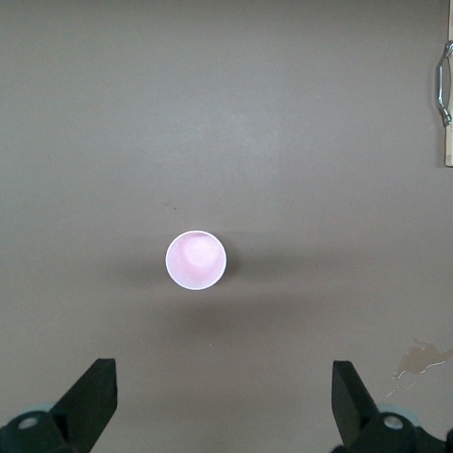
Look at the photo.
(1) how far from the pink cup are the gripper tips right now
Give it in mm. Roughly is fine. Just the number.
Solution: 382
